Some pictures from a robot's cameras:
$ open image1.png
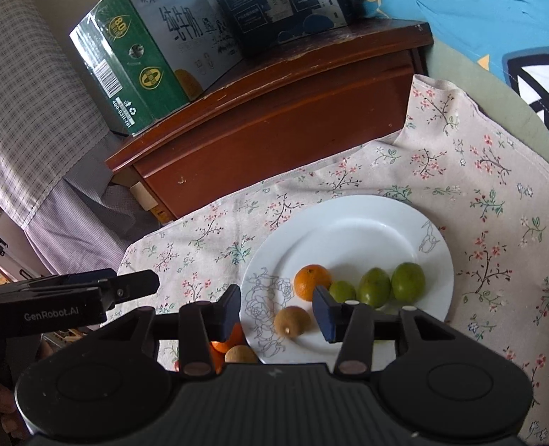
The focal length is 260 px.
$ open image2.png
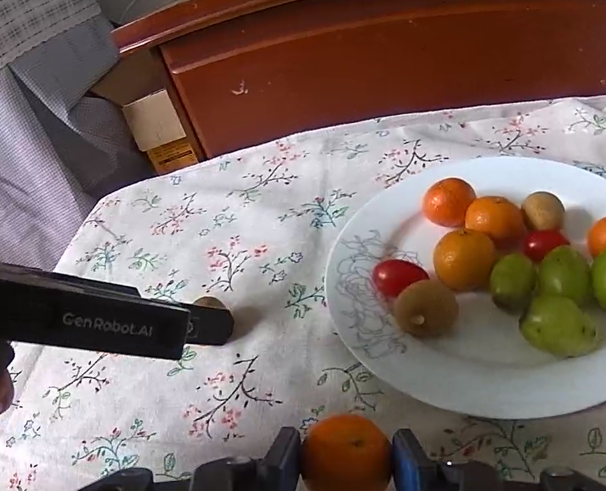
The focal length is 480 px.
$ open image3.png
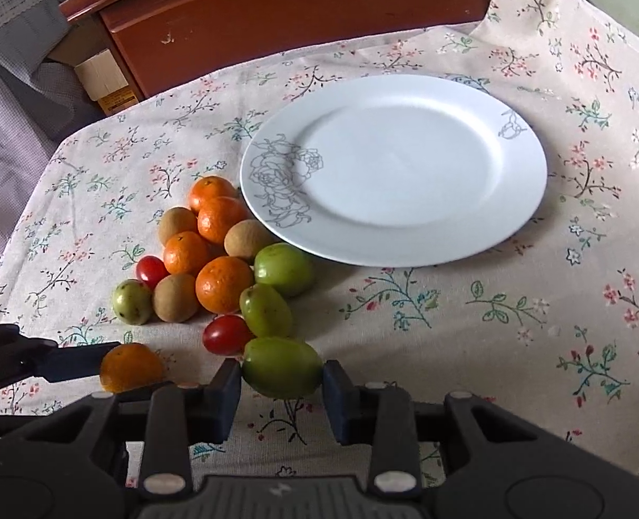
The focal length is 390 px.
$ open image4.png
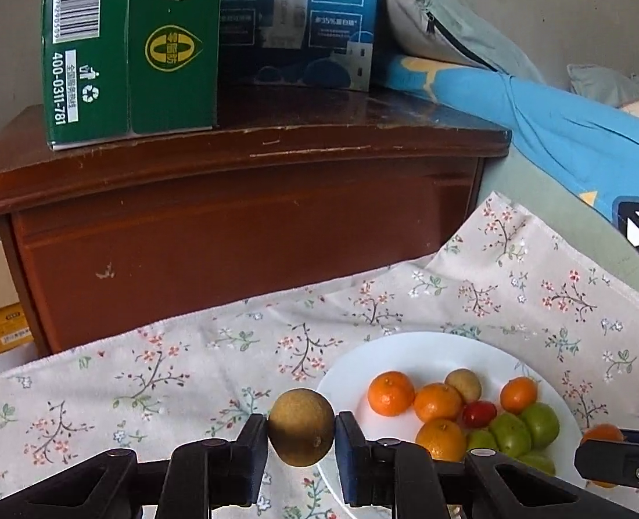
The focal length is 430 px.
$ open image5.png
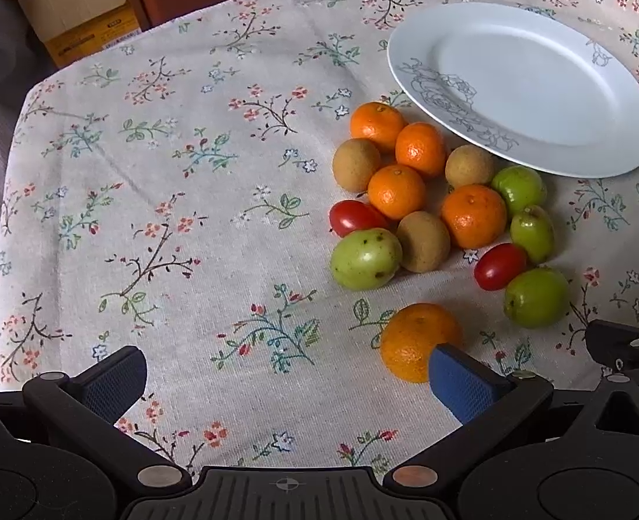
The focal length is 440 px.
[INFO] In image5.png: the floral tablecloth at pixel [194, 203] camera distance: 24.4 cm
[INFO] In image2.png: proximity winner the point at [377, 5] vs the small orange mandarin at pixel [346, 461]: the small orange mandarin at pixel [346, 461]
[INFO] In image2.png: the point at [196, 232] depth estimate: 38.7 cm
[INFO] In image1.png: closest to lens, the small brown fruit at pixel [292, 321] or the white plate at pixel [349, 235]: the small brown fruit
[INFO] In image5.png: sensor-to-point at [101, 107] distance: 29.8 cm
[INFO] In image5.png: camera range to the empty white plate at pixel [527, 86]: 26.8 cm
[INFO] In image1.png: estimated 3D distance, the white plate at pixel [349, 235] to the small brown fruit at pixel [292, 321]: 11.4 cm
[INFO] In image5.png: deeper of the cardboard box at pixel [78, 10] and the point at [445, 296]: the cardboard box at pixel [78, 10]
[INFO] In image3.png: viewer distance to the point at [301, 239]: 21.2 cm
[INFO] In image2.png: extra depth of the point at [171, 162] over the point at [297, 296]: 34.6 cm
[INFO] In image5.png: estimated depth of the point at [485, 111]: 25.3 cm
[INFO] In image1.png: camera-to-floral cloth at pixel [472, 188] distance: 22.9 cm
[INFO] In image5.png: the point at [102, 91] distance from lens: 30.9 cm
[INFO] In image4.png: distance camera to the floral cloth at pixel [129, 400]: 27.9 cm
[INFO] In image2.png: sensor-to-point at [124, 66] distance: 66.4 cm
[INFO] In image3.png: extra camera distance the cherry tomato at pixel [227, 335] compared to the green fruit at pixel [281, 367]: 5.6 cm
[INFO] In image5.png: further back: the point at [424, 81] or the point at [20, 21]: the point at [20, 21]
